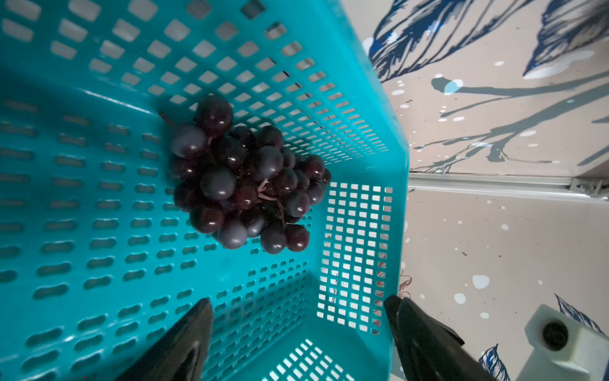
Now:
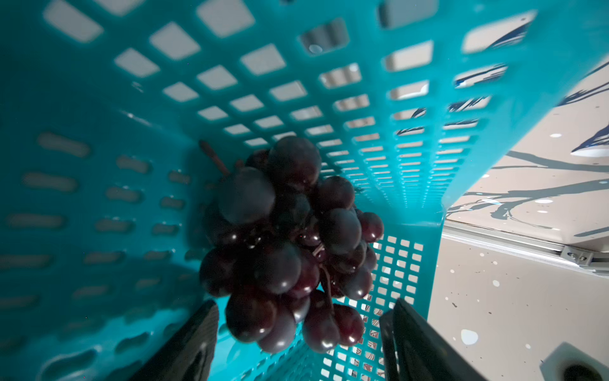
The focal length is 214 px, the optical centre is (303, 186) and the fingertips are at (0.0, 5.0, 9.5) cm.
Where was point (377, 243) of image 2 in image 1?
[353, 193]
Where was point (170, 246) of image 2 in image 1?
[153, 183]
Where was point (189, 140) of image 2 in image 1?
[154, 114]
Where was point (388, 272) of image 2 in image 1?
[364, 216]
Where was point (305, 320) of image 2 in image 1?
[260, 233]
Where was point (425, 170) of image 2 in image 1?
[337, 113]
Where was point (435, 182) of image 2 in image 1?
[358, 124]
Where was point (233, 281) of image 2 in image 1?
[194, 201]
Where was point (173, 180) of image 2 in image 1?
[147, 140]
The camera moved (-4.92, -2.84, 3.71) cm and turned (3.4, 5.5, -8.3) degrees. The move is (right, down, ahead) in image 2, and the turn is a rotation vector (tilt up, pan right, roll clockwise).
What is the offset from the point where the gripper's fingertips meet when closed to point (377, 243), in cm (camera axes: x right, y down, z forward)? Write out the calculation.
Same point in image 1: (353, 193)
Lens distortion: small
Without the rotation = (353, 193) rotated by (-3.4, -5.5, 8.3) degrees = (330, 211)
Shift in x = 330 − 377 = -47 px
Pixels from centre = 330 − 303 = 27 px
Depth = (focal length × move right − pixels from centre × move ahead) / shift = (214 × (-4.92) − 27 × 3.71) / (-47) = (-1052.88 − 100.17) / (-47) = -1153.05 / (-47) = 24.5 cm
Right of the camera ≈ 8.5 cm
Down from the camera ≈ 6.1 cm
Offset = (right, down, depth) − fingertips = (8.5, 6.1, 24.5) − (0.0, 5.0, 9.5) = (8.5, 1.1, 15.0) cm
If I closed now, would that point be between the fingertips? no
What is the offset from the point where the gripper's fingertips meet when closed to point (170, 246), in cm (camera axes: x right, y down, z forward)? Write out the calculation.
Same point in image 1: (153, 183)
Lens distortion: small
Without the rotation = (153, 183) rotated by (-3.4, -5.5, 8.3) degrees = (122, 171)
Shift in y = 171 − 246 = -75 px
Pixels from centre = 171 − 186 = -15 px
Depth = (focal length × move down − pixels from centre × move ahead) / shift = (214 × (-2.84) − (-15) × 3.71) / (-75) = (-607.76 − (-55.65)) / (-75) = -552.11 / (-75) = 7.4 cm
Right of the camera ≈ -4.6 cm
Down from the camera ≈ 1.9 cm
Offset = (right, down, depth) − fingertips = (-4.6, 1.9, 7.4) − (0.0, 5.0, 9.5) = (-4.6, -3.1, -2.1) cm
If I closed now, would that point be between the fingertips? no
